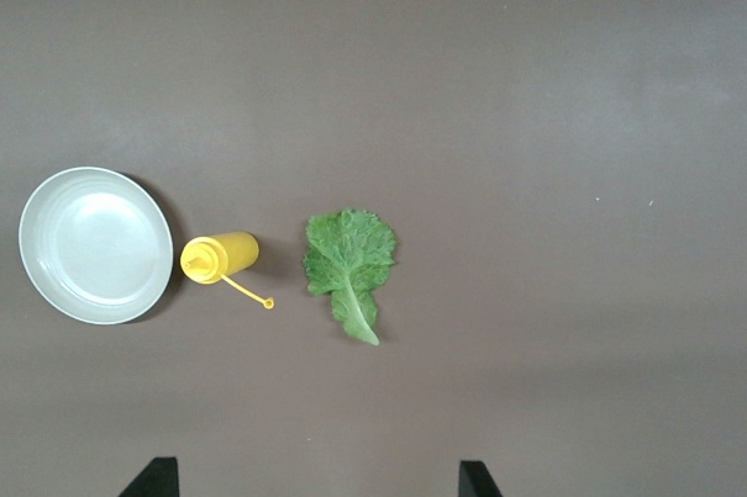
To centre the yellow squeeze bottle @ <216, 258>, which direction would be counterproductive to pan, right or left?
right
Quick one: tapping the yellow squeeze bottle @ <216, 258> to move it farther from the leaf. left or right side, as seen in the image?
right
